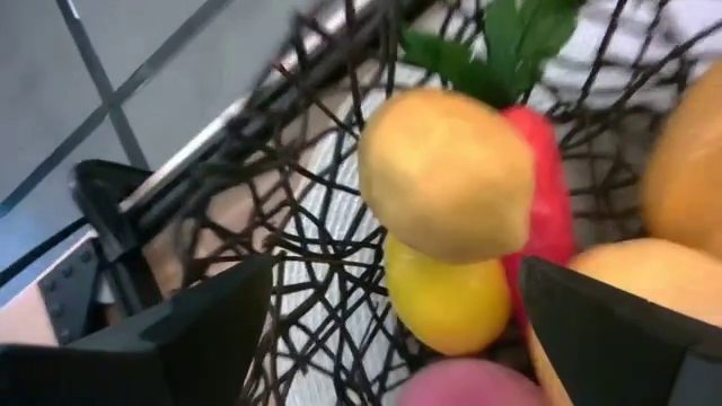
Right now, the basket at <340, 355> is 5.6 inches from the gripper tips.
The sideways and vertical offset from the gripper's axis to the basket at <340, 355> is 1.0 inches left and 4.3 inches down.
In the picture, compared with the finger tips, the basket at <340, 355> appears lower.
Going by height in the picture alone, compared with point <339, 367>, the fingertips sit higher.
